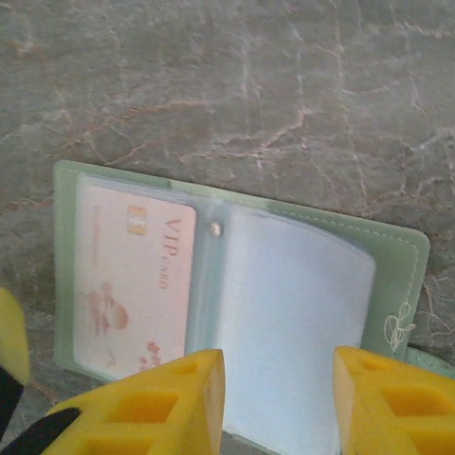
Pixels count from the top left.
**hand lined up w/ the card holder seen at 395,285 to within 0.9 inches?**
no

